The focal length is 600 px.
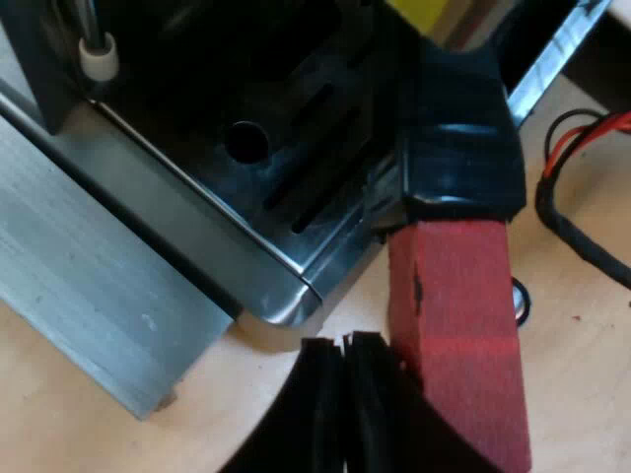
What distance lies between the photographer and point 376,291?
1.013 feet

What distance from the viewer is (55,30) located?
195mm

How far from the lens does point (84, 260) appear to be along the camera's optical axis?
228mm

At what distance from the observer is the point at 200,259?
238 millimetres

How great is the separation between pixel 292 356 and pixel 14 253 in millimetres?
130

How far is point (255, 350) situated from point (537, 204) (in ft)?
0.594

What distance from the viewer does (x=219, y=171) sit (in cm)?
24.4

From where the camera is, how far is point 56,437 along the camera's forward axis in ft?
0.839

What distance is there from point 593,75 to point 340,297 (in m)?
0.231

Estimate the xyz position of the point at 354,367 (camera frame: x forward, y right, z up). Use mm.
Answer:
(101, 5, -20)

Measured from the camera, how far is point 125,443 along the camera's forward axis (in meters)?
0.262

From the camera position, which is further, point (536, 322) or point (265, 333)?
point (536, 322)

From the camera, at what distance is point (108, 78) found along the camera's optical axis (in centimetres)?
21.8

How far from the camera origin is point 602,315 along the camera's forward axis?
340mm

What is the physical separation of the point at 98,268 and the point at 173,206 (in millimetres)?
37

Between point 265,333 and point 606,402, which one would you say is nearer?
point 265,333

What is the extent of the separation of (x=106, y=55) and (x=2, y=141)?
6.0cm

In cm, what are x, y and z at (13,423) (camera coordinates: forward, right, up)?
(25.3, -13.0, -7.2)

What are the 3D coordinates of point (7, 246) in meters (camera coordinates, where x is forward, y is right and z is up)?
(0.222, -0.117, 0.002)

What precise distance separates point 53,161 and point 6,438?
117 millimetres

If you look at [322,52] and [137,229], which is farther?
[322,52]

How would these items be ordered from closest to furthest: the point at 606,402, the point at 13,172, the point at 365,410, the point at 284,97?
the point at 365,410 → the point at 13,172 → the point at 284,97 → the point at 606,402

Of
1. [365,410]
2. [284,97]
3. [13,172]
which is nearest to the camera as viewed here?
[365,410]
